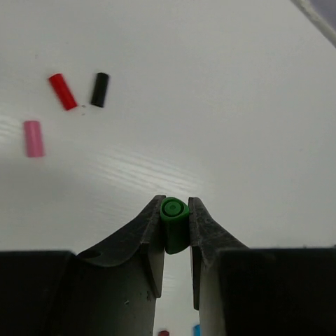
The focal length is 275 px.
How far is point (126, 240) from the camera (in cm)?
8.6
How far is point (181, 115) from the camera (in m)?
0.307
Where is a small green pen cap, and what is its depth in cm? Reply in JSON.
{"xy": [173, 225], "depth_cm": 11.6}
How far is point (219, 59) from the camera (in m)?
0.331
